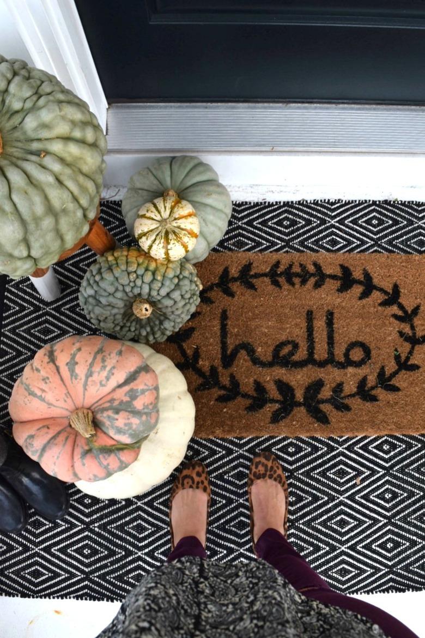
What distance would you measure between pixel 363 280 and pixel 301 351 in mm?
306

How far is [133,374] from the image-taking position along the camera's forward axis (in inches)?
44.8

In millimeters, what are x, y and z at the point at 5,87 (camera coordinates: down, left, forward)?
(-393, 352, 848)

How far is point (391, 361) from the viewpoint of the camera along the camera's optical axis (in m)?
1.54

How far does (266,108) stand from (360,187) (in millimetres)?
399

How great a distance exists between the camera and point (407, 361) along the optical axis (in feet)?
5.08

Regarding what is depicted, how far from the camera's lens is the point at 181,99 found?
55.9 inches

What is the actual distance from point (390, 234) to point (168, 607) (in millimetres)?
1278

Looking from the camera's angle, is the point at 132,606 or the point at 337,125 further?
the point at 337,125

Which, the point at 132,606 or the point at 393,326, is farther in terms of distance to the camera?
the point at 393,326

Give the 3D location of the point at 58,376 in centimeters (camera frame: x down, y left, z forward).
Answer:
(13, 35, 113)

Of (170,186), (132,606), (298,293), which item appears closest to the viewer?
(132,606)

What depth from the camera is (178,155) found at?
1.43 m

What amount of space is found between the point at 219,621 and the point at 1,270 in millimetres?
689

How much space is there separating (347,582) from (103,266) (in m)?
1.14

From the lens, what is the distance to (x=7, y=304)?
1.56 metres

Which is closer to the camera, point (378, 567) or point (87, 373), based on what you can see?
point (87, 373)

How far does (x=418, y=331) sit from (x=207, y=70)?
988mm

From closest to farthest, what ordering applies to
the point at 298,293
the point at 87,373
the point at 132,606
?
1. the point at 132,606
2. the point at 87,373
3. the point at 298,293

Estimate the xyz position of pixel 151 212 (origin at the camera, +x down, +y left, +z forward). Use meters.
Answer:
(-0.26, 0.15, 1.23)

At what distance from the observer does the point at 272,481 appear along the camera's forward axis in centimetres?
144

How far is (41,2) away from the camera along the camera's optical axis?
1.00 metres

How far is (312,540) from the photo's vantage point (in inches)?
57.8
